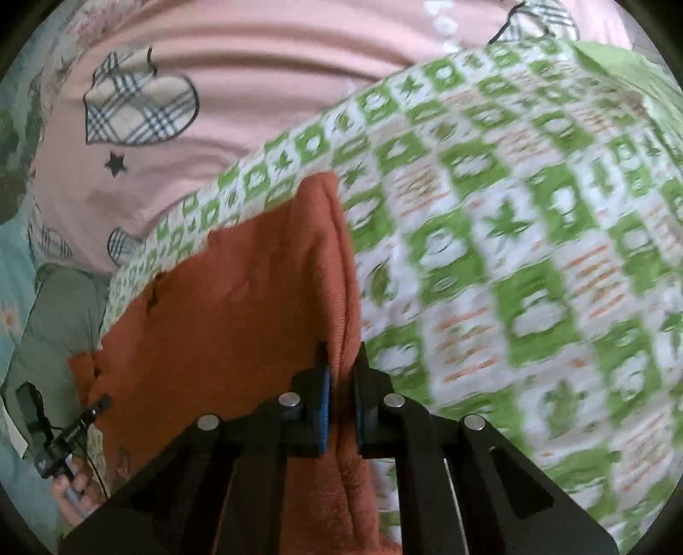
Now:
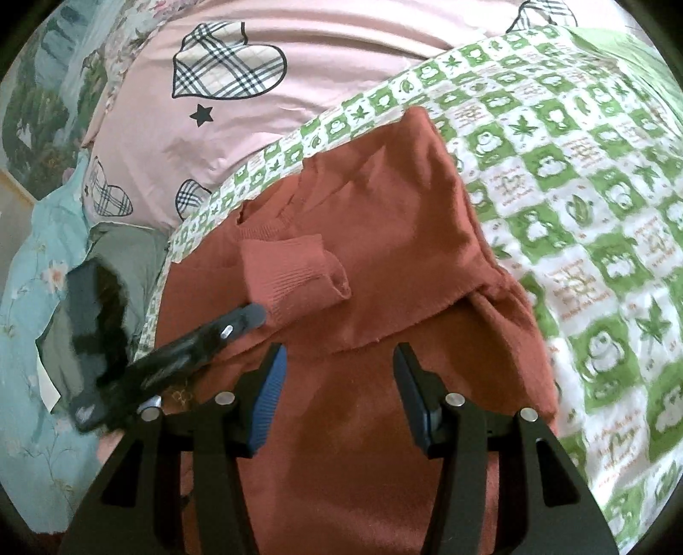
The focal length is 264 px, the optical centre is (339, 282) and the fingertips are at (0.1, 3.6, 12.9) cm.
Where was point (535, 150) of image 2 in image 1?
[520, 274]
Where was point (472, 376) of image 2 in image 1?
out of view
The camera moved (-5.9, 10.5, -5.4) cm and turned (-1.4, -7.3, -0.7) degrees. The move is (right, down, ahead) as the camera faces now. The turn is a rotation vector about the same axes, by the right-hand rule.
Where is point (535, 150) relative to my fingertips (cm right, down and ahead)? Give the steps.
In image 1: (520, 274)
Lens distortion: too large to triangulate
Estimated depth ≈ 15.3 cm
Right of the camera ≈ 16.5 cm
Down from the camera ≈ -11.1 cm
Offset = (right, down, depth) - fingertips = (16.5, -11.1, 15.3) - (0.1, 3.6, 12.9) = (16.4, -14.7, 2.4) cm
Between the fingers? no
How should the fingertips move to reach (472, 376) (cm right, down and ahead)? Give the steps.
In image 1: out of view, so can't triangulate
Estimated depth ≈ 12.2 cm
Right of the camera ≈ 7.2 cm
Down from the camera ≈ 5.1 cm
Offset = (right, down, depth) - fingertips = (7.2, 5.1, 12.2) - (0.1, 3.6, 12.9) = (7.1, 1.5, -0.7) cm
Between the fingers? no
